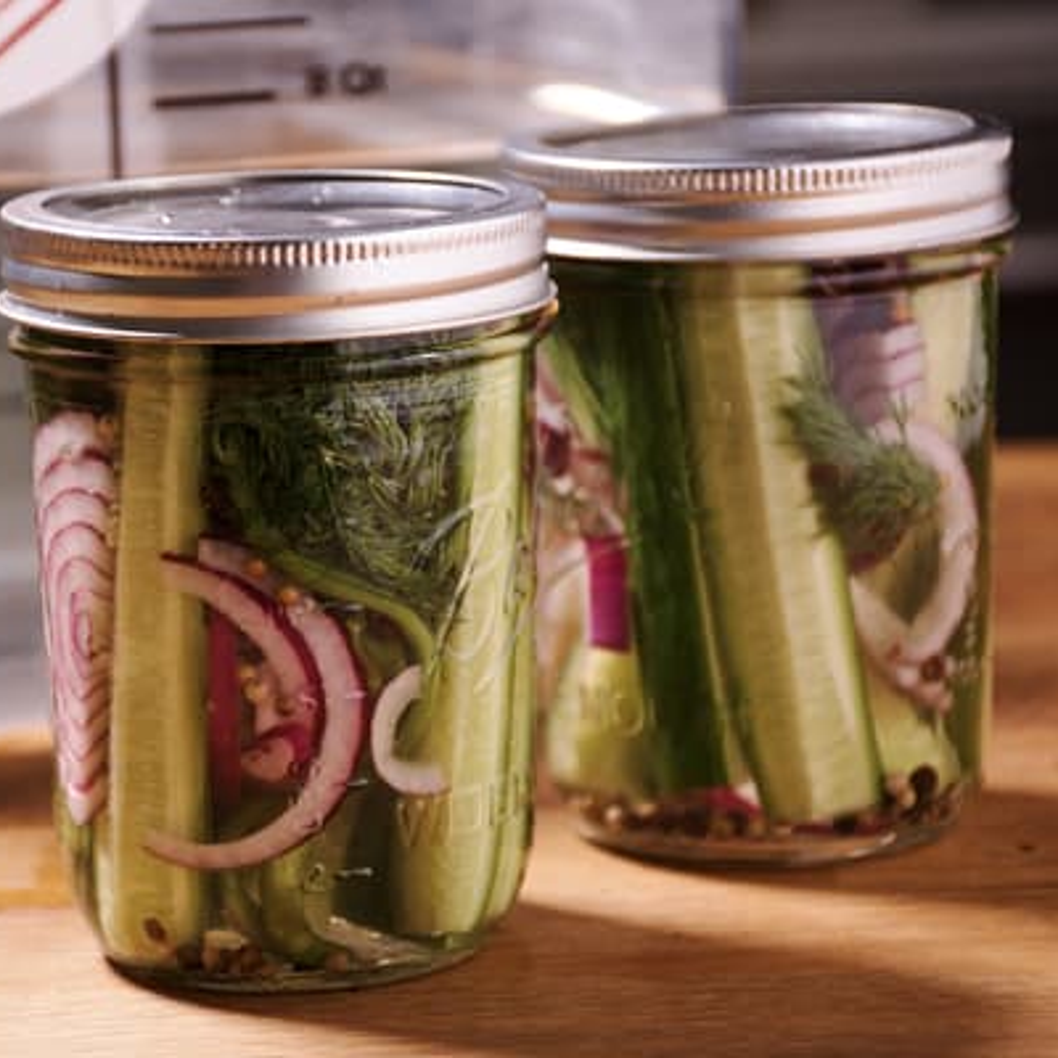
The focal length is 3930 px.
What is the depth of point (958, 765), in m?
0.720
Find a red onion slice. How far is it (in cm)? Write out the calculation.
Pixel: (75, 599)
Edge pixels: (70, 413), (85, 821)
Span in pixels = √((85 - 70)² + (821 - 413)²) = 408 px
True span ≈ 6.8 cm
Distance from the camera = focal length · true span / span in pixels = 3930 · 6.8 / 408 = 65.5 cm
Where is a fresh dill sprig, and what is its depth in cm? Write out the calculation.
Pixel: (353, 480)
Edge pixels: (218, 419), (464, 538)
Span in pixels = √((464 - 218)² + (538 - 419)²) = 273 px
True span ≈ 4.4 cm
Distance from the camera = focal length · true span / span in pixels = 3930 · 4.4 / 273 = 63.3 cm
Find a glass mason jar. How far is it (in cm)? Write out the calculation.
Pixel: (284, 562)
Edge pixels: (276, 173), (300, 982)
Span in pixels = √((300 - 276)² + (982 - 173)²) = 809 px
True span ≈ 13.3 cm
Distance from the camera = focal length · true span / span in pixels = 3930 · 13.3 / 809 = 64.6 cm
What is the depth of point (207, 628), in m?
0.640
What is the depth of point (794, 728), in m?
0.699
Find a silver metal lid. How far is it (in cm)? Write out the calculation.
Pixel: (273, 255)
Edge pixels: (3, 260), (543, 249)
Span in pixels = √((543 - 3)² + (260 - 249)²) = 540 px
True span ≈ 8.8 cm
Distance from the camera = focal length · true span / span in pixels = 3930 · 8.8 / 540 = 64.0 cm
